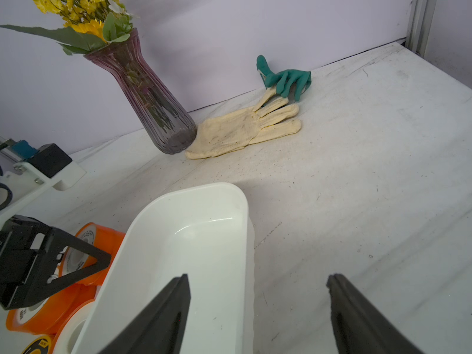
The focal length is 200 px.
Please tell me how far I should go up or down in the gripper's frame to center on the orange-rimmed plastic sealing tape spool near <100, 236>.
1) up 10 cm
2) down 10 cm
2
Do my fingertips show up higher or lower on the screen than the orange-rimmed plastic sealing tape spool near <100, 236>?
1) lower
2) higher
1
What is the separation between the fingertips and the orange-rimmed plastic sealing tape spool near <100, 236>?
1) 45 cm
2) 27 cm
2
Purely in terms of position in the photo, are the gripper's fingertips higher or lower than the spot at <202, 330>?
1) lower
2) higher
2
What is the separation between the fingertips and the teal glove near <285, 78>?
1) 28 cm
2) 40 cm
2
